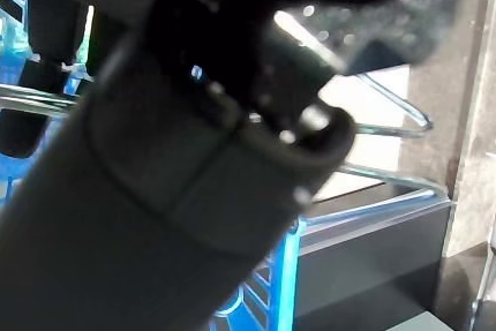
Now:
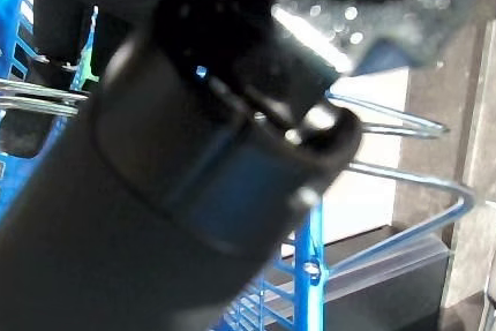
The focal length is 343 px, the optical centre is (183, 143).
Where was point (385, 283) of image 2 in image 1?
[384, 231]
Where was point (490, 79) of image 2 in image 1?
out of view
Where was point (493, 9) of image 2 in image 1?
out of view
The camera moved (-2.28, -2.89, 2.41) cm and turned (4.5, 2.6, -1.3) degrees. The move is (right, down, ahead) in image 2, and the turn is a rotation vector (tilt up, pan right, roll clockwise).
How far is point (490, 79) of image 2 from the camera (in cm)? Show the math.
Same point in image 1: out of view, so can't triangulate
Depth by eye ~ 59.0 cm
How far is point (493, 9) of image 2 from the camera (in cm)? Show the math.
Same point in image 1: out of view, so can't triangulate
Depth by eye ~ 56.1 cm
